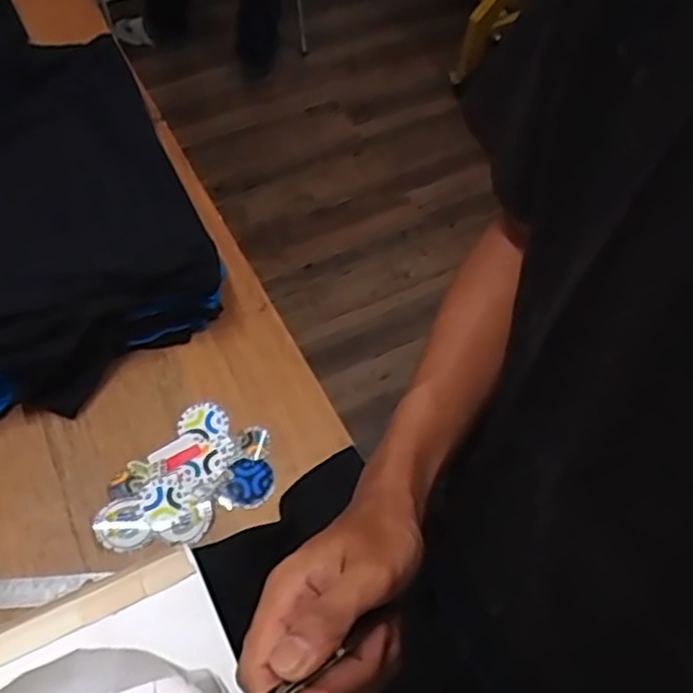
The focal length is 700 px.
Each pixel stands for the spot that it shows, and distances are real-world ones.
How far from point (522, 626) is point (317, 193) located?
5.694ft

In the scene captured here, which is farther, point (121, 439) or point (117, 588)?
point (121, 439)

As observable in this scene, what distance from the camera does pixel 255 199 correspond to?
199.8 cm

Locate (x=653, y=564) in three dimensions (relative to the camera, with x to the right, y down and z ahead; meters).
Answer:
(0.161, 0.114, 0.364)

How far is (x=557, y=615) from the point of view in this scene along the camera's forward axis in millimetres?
407

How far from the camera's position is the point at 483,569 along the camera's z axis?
0.479m

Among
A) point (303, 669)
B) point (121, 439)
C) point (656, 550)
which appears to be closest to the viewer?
point (303, 669)

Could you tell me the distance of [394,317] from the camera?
1.836m

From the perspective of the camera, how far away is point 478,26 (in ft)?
7.424

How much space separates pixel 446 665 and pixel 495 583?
0.812ft

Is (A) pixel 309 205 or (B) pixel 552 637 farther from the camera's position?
(A) pixel 309 205

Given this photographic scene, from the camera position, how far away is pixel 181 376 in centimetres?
82.3

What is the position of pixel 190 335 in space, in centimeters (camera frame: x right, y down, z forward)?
(-19.0, -1.3, 85.2)

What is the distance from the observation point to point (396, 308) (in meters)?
1.851

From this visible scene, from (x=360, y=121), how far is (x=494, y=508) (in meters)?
2.000

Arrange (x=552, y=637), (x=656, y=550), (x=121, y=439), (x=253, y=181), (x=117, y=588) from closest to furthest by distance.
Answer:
(x=656, y=550) → (x=552, y=637) → (x=117, y=588) → (x=121, y=439) → (x=253, y=181)

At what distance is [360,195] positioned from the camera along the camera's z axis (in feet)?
6.772

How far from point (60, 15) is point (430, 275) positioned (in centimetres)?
107.2

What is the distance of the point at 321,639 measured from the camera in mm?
310

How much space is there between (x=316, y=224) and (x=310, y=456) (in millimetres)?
1283

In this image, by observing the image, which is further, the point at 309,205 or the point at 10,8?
the point at 309,205

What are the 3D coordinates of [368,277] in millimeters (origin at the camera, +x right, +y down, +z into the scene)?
(59, -189, 1902)

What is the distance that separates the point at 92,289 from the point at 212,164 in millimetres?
1412
